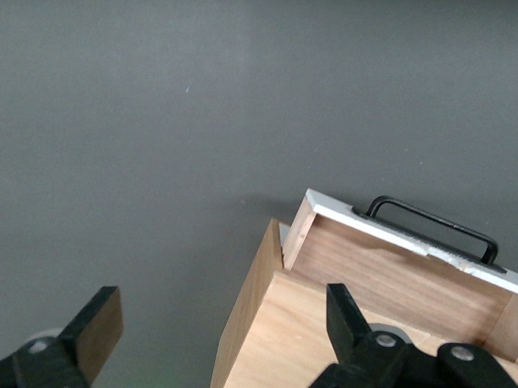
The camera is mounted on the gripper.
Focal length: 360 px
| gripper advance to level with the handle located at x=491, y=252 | 27.3 centimetres |
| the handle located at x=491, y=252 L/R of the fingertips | Right |
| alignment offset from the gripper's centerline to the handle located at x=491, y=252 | 31.7 centimetres to the right; 6.0 centimetres down |
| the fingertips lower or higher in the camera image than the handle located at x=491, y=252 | Lower |
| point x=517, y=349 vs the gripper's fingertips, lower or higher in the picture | Lower |
